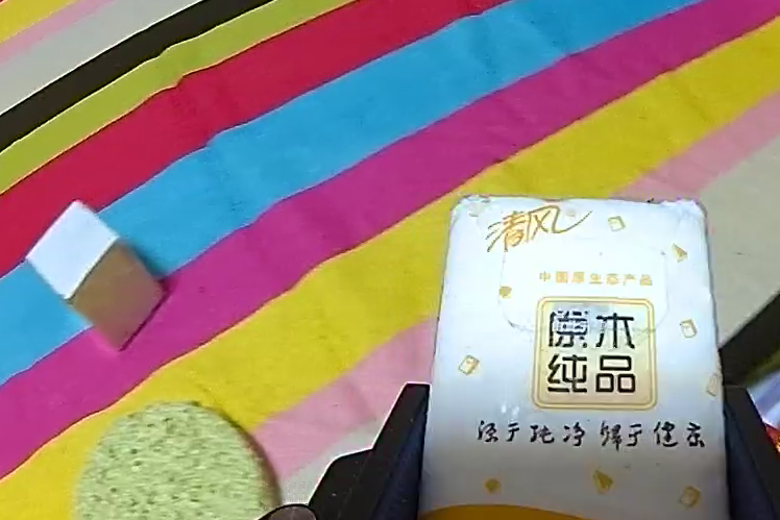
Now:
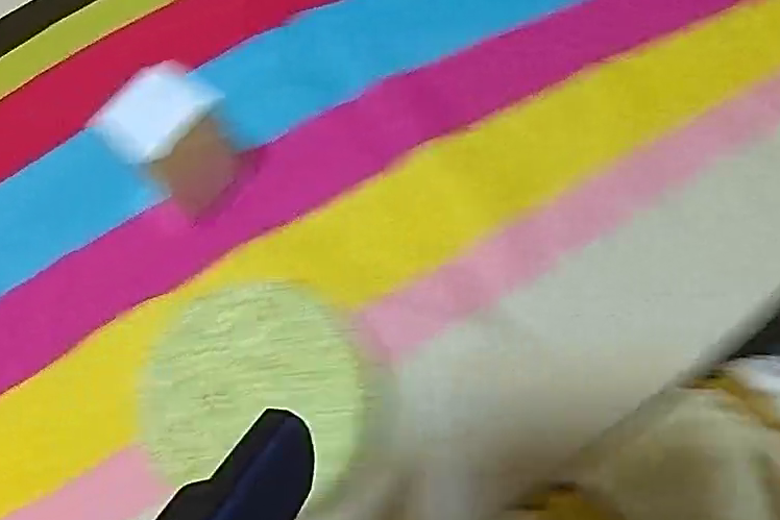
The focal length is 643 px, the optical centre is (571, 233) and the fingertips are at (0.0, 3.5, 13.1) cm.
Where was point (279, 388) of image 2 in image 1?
[192, 499]
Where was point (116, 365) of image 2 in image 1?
[62, 475]
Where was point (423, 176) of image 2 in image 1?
[322, 293]
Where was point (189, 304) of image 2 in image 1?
[119, 421]
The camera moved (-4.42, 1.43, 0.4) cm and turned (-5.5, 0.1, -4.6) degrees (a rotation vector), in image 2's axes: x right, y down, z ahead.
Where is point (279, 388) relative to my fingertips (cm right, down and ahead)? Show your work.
In image 1: (192, 499)
Lens distortion: too large to triangulate
Depth ≈ 17.7 cm
Right of the camera ≈ -8.9 cm
Down from the camera ≈ 4.7 cm
From the fingertips = (right, down, depth) − fingertips = (-8.9, 4.7, 17.7) − (0.0, 3.5, 13.1) = (-8.9, 1.2, 4.6) cm
Between the fingers? no
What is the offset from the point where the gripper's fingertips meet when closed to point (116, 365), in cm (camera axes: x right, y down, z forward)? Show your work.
In image 1: (62, 475)
Lens distortion: too large to triangulate
Depth ≈ 18.4 cm
Right of the camera ≈ -16.3 cm
Down from the camera ≈ 4.7 cm
From the fingertips = (right, down, depth) − fingertips = (-16.3, 4.7, 18.4) − (0.0, 3.5, 13.1) = (-16.3, 1.2, 5.3) cm
Between the fingers? no
